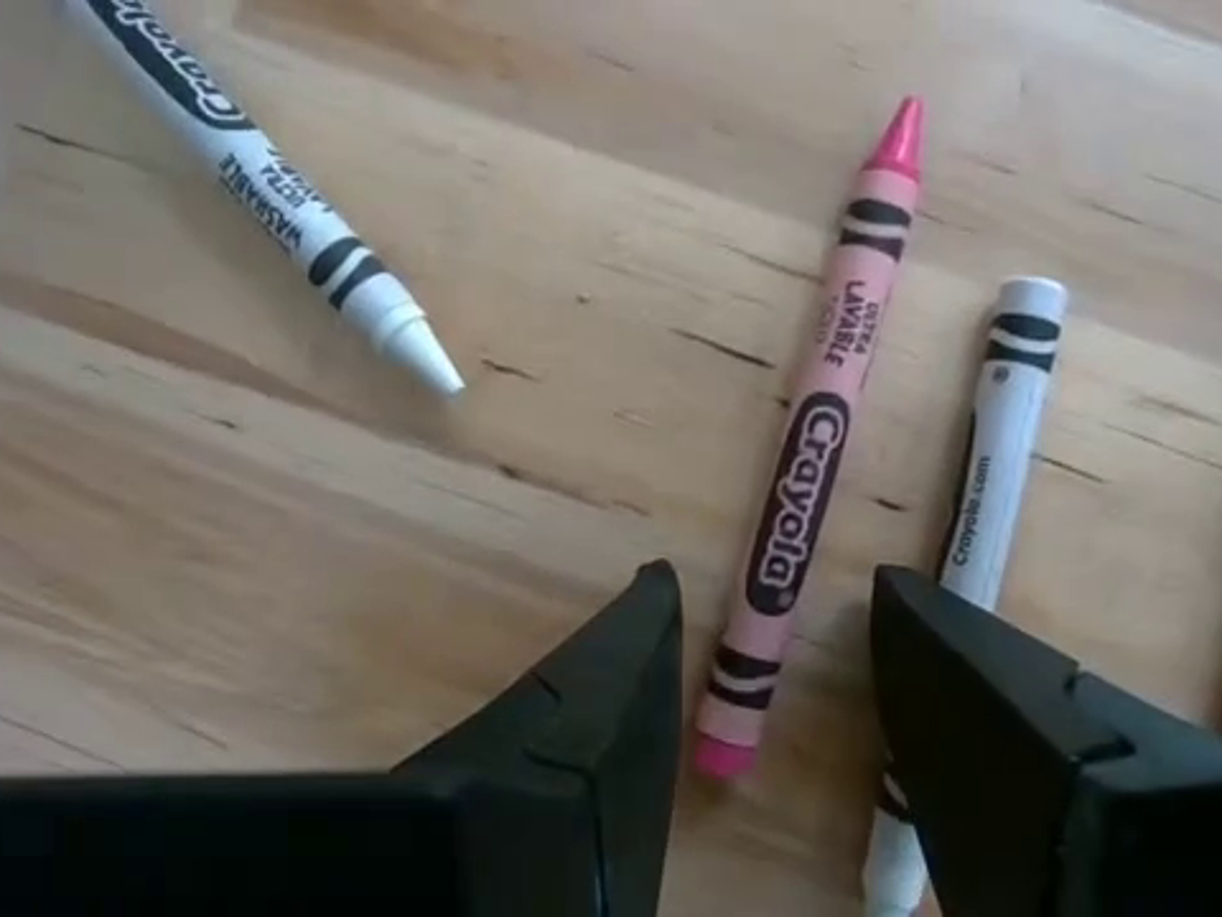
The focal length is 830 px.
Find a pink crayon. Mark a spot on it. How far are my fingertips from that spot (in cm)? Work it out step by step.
Where the fingertips would meet: pixel (791, 597), depth ≈ 10.9 cm
Pink crayon: pixel (861, 271), depth ≈ 11.2 cm
Forward = object depth − fingertip depth = 11.2 − 10.9 = 0.3 cm
Right of the fingertips ≈ 1.0 cm
Down from the fingertips ≈ -4.4 cm
Distance = √(forward² + right² + down²) = √(0.3² + 1.0² + (-4.4)²) = 4.5 cm
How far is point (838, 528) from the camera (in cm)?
11.5
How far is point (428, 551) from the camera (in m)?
0.114
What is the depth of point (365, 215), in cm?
11.5
